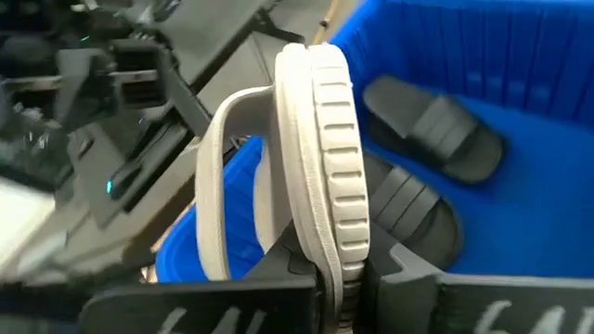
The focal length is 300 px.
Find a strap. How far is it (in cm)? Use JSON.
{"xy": [444, 126], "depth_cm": 41.7}
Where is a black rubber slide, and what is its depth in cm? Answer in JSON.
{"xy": [421, 125], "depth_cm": 42.4}
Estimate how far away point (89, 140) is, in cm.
106.0
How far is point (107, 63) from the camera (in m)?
0.267
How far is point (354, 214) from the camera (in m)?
0.070
